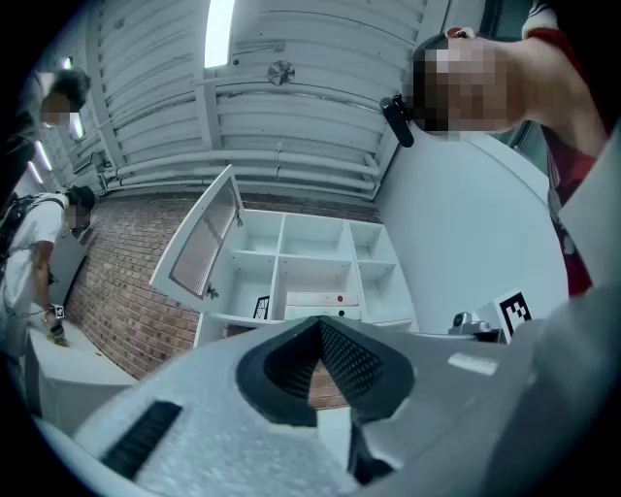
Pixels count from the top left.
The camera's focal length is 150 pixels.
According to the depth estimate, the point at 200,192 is 141.1 centimetres from the camera.
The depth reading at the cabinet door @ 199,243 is 48.1 centimetres.
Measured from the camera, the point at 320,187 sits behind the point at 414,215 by 40.4 centimetres.
